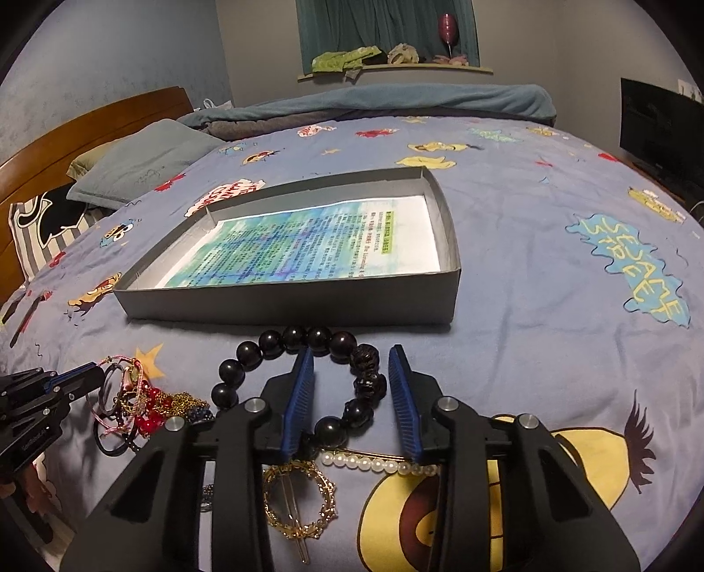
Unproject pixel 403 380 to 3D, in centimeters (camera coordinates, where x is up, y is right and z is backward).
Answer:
(-3.3, 2.0, -9.3)

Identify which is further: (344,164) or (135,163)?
(135,163)

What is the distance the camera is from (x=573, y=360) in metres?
0.098

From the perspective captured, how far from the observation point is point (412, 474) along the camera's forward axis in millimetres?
92

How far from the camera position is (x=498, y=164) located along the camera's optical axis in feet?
1.176

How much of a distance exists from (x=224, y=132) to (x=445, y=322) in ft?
4.530

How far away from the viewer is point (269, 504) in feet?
0.294

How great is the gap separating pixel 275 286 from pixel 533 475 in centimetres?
13.6

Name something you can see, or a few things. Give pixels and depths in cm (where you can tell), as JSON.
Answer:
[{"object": "gold ring hair clip", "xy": [299, 497]}, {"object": "grey box", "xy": [291, 304], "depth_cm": 14.7}, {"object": "pearl bar clip", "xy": [379, 462], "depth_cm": 9.6}, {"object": "black bead bracelet", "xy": [342, 345]}]

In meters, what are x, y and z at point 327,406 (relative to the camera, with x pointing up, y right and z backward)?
(-0.056, -0.010, -0.120)

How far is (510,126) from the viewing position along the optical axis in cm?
67.5

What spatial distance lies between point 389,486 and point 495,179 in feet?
1.194

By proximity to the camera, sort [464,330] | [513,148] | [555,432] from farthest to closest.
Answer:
1. [513,148]
2. [464,330]
3. [555,432]

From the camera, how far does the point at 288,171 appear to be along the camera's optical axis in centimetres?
48.9

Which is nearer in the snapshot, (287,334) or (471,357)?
(471,357)

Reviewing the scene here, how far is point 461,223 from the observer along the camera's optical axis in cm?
22.4

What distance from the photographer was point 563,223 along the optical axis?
200 millimetres
